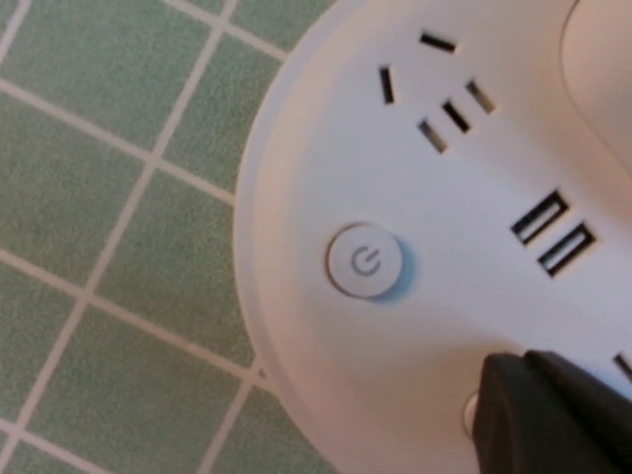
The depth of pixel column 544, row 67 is 12 centimeters.
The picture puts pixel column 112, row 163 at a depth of 15 centimeters.
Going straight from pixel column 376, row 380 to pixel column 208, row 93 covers 8 centimeters.
